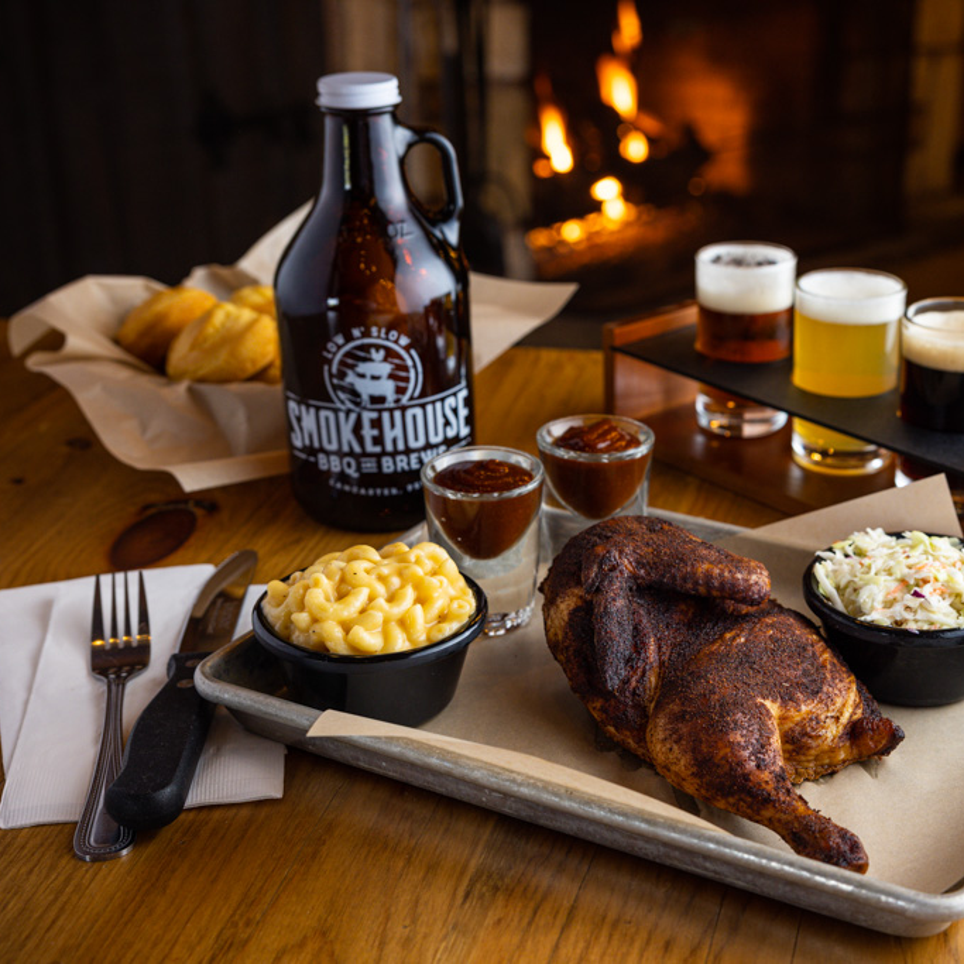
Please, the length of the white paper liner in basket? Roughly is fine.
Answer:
About 0.32 meters
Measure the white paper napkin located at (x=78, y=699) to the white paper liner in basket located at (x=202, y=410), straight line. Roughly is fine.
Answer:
About 0.28 meters
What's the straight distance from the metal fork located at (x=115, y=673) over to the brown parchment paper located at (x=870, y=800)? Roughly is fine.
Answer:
About 0.34 meters
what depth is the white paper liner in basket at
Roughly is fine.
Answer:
About 1.00 meters
